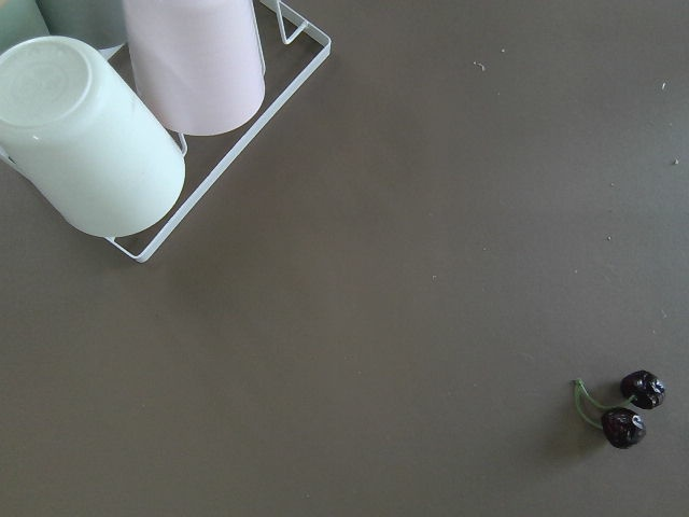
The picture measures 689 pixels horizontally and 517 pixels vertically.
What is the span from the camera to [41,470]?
32.6 cm

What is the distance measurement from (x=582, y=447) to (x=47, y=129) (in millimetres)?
386

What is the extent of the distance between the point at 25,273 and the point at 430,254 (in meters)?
0.29

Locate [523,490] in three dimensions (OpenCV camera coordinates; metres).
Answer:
(0.127, 0.163, 0.355)

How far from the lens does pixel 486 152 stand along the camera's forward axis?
0.41m

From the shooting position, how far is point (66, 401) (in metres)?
0.34

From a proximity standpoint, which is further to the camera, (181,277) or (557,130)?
(557,130)

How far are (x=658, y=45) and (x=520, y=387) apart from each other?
33.2 centimetres

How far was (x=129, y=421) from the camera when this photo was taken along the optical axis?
0.34 metres

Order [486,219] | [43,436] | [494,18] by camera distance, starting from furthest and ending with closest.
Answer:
[494,18]
[486,219]
[43,436]

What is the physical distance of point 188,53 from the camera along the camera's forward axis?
0.809 feet

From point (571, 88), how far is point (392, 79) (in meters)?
0.15

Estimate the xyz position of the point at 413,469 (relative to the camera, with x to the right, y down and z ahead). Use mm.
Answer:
(48, 145, 350)

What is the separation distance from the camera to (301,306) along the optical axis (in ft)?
1.20

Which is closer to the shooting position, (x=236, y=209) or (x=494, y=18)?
(x=236, y=209)

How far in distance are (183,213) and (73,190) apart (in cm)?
13.0

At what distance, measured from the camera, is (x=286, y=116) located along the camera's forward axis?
395mm

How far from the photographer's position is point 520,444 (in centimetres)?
36.1

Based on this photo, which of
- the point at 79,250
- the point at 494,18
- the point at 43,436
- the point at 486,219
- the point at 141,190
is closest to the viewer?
the point at 141,190

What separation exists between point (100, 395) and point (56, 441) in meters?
0.04

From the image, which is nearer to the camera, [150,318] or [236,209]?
[150,318]

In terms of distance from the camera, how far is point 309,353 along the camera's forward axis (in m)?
0.36

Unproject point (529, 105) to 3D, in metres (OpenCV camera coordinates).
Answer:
(0.154, -0.131, 0.419)
